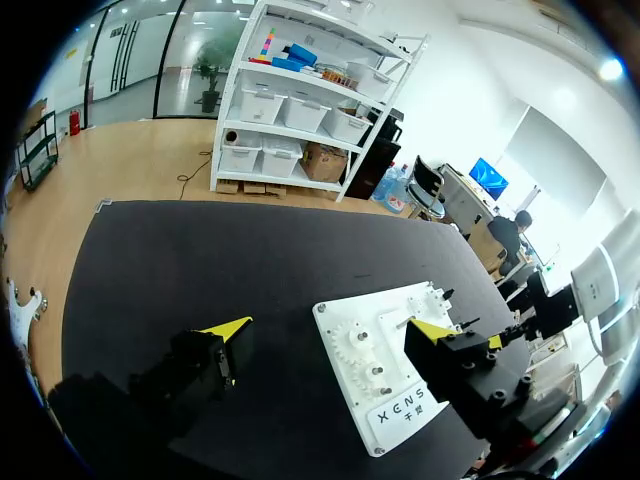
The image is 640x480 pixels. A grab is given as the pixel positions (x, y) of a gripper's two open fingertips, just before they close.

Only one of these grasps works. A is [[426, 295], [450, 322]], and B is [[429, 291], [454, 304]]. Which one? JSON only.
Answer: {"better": "B", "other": "misses"}

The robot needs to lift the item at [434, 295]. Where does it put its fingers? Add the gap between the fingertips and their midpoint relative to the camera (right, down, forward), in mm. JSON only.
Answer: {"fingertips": [[430, 286], [454, 310]], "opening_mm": 83, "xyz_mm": [246, 119, 400]}

